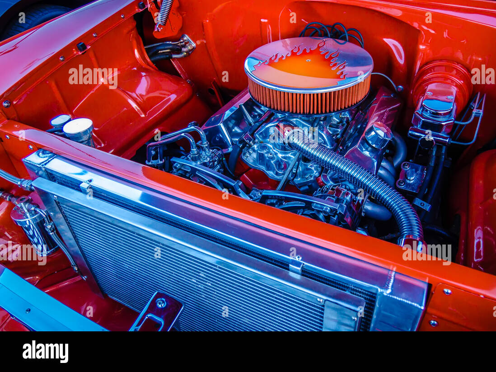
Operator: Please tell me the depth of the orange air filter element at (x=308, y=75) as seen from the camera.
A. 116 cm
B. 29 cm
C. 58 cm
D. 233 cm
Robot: A
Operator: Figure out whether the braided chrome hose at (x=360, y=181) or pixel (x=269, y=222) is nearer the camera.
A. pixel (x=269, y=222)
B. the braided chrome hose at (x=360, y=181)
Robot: A
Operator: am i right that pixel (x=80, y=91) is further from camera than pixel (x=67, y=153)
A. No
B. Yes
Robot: B
